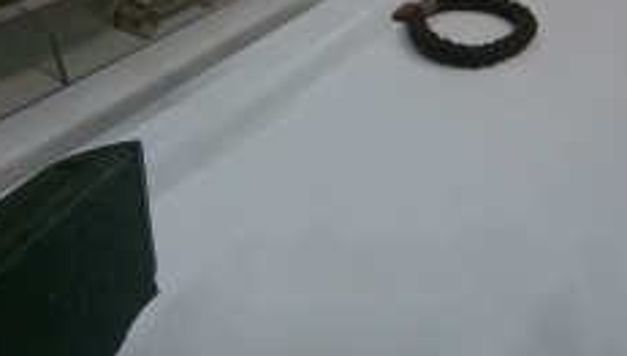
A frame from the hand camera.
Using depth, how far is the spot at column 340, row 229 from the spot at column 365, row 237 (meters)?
0.008 meters
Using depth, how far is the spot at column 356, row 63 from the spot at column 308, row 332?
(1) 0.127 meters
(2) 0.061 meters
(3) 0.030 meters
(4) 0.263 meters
(1) 0.127 meters
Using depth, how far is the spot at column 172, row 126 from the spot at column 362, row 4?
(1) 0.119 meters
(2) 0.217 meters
(1) 0.119 meters
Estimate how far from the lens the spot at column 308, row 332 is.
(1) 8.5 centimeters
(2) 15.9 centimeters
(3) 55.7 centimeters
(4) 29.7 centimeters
(2) 15.9 centimeters
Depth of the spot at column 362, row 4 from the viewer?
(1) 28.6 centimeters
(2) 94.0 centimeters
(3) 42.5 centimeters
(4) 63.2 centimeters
(1) 28.6 centimeters
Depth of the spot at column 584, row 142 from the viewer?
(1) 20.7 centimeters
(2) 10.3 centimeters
(1) 20.7 centimeters
